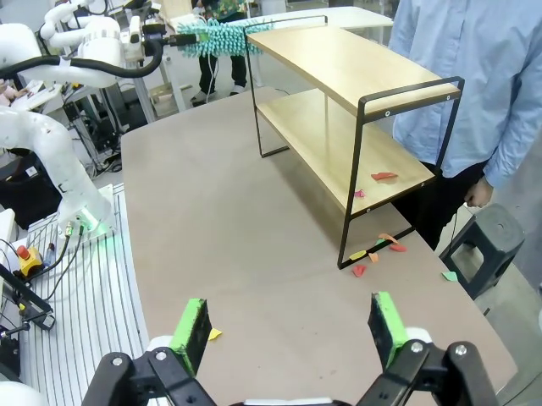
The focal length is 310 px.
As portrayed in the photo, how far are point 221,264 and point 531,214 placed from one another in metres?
1.79

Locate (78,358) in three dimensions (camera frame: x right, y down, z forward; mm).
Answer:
(-498, 385, 618)

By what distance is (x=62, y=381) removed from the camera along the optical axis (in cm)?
57.0

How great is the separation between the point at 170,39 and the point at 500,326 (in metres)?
1.83

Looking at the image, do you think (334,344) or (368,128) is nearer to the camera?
(334,344)

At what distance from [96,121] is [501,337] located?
327.5cm

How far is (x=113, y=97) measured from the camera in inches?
93.88

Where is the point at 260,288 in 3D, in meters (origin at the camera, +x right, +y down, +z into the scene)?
(-0.019, 0.151, 0.577)

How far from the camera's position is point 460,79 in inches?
14.54

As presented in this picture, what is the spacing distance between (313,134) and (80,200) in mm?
725

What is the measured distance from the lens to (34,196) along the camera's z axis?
1806 millimetres

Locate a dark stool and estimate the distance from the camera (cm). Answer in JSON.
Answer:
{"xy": [487, 241], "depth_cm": 103.0}

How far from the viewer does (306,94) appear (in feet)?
2.41

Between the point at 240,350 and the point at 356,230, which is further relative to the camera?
the point at 356,230

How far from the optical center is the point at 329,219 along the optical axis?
671 millimetres

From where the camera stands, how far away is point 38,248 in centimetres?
86.3

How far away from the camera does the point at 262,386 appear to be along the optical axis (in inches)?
17.76

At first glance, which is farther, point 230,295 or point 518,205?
point 518,205
